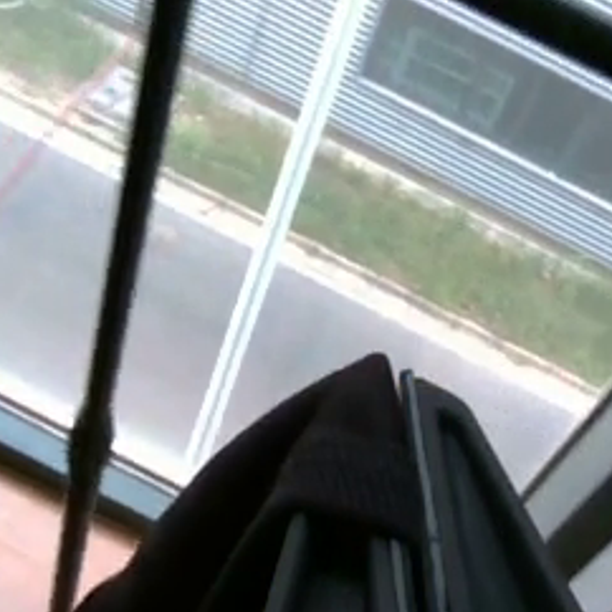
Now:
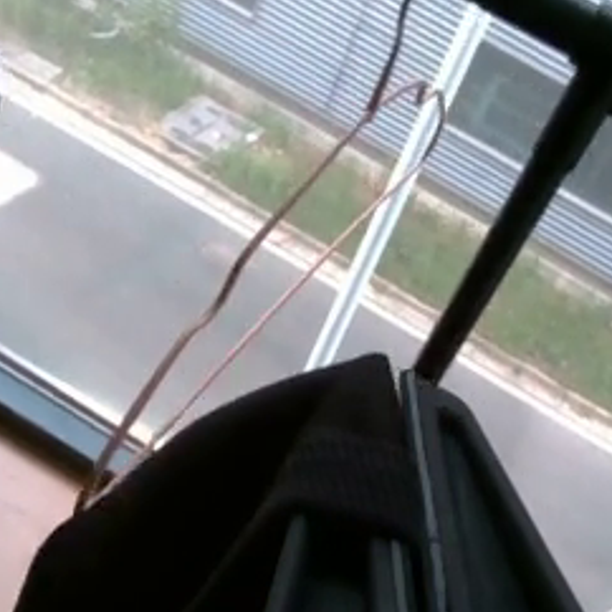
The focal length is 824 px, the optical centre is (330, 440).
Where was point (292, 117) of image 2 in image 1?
[211, 83]
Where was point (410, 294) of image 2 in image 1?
[341, 255]
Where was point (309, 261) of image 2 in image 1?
[236, 228]
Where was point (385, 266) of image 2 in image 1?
[311, 227]
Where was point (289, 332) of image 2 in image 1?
[225, 304]
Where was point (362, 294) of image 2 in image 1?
[287, 255]
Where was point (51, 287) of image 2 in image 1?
out of view
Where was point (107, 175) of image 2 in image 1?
[25, 152]
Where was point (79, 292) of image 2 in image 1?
[10, 275]
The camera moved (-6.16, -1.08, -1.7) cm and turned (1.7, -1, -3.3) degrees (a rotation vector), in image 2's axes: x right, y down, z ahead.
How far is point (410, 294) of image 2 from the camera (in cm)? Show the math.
Match in image 1: (341, 255)
Lens distortion: small
Corrected for the turn = (341, 255) rotated by (-1.7, 1, 3.3) degrees = (365, 282)
Disparity in x = 365 - 410 = -45 px
Pixels from centre = 365 - 330 = 35 px
Depth = (focal length * move right - pixels from centre * move ahead) / disparity = (824 * (-6.16) - 35 * (-1.7)) / (-45) = (-5075.84 - (-59.5)) / (-45) = -5016.34 / (-45) = 111.5 cm
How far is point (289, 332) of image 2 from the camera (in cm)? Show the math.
Match in image 1: (225, 304)
Lens distortion: small
Corrected for the turn = (225, 304) rotated by (-1.7, 1, 3.3) degrees = (247, 324)
Disparity in x = 247 - 289 = -42 px
Pixels from centre = 247 - 330 = -83 px
Depth = (focal length * move right - pixels from centre * move ahead) / disparity = (824 * (-6.16) - (-83) * (-1.7)) / (-42) = (-5075.84 - 141.1) / (-42) = -5216.94 / (-42) = 124.2 cm
